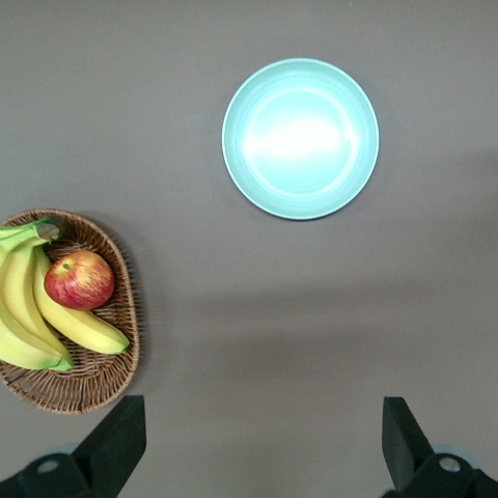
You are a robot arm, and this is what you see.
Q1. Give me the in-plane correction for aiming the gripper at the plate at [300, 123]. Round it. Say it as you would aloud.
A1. two centimetres right and twenty centimetres up

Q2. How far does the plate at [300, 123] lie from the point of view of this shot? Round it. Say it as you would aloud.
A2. fifty-two centimetres

